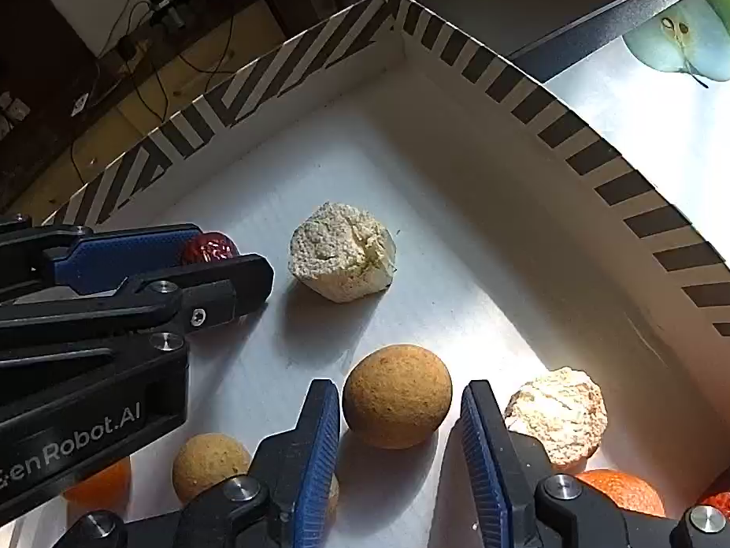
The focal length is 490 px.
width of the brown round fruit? 26 mm
